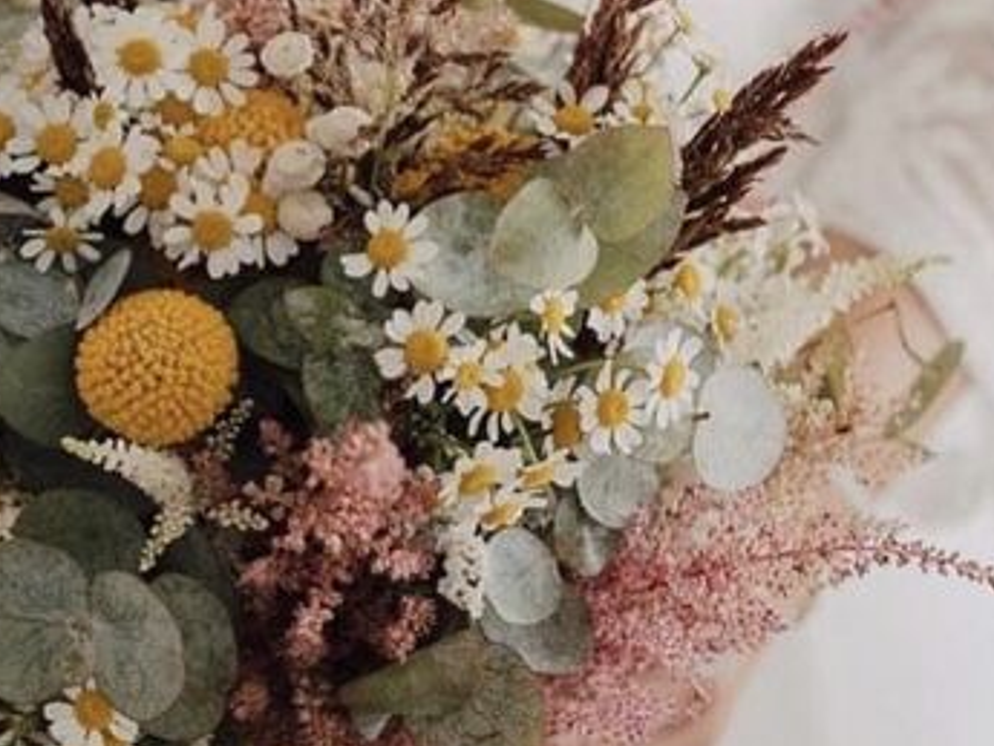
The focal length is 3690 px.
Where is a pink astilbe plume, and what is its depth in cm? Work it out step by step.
Location: (727, 586)
Edge pixels: (554, 707), (900, 470)
Span in pixels = √((900 − 554)² + (707 − 470)²) = 419 px
Physical span ≈ 10.0 cm
Distance = focal length × physical span / span in pixels = 3690 × 10.0 / 419 = 88.1 cm
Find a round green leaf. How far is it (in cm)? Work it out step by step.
Location: (197, 661)
Edge pixels: (194, 738), (197, 586)
Span in pixels = √((197 − 194)² + (738 − 586)²) = 152 px
Physical span ≈ 3.6 cm
Distance = focal length × physical span / span in pixels = 3690 × 3.6 / 152 = 87.4 cm
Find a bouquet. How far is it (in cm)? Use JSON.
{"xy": [240, 419], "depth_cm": 86.6}
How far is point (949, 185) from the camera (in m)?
1.144
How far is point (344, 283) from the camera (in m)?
0.857
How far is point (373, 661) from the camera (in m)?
0.878
